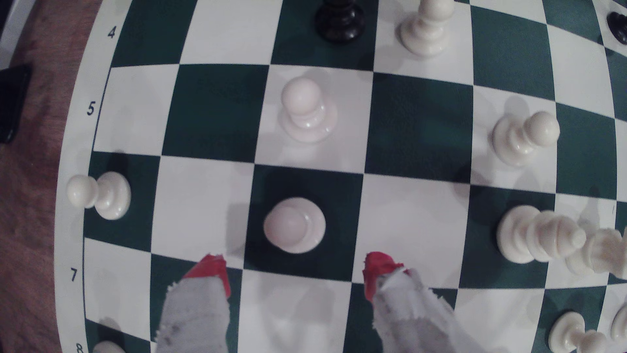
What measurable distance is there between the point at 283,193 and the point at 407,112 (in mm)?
49

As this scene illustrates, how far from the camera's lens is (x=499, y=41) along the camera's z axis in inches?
5.22

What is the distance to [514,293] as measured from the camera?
4.92 inches

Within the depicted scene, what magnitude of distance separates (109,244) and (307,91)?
0.097 metres

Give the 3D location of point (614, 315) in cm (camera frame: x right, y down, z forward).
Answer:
(12.5, 5.7, 12.1)

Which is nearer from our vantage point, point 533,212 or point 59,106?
point 533,212

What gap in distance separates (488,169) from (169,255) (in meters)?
0.115

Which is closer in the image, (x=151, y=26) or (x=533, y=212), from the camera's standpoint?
(x=533, y=212)

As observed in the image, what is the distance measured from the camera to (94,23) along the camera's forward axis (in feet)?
0.471

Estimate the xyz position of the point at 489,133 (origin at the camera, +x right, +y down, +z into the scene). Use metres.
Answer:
(0.056, -0.018, 0.130)

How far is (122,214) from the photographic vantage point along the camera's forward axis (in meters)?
0.133

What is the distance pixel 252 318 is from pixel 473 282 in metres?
0.076

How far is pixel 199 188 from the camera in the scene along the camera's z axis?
133 mm

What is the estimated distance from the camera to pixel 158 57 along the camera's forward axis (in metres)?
0.139

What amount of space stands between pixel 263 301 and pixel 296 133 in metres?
0.057

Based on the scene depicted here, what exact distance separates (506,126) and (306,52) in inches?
2.92

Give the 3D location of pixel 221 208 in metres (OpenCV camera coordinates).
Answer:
(-0.036, 0.008, 0.132)

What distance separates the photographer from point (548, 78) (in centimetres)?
13.0

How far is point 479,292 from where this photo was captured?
0.126 metres

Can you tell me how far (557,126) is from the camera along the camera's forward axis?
10.1cm
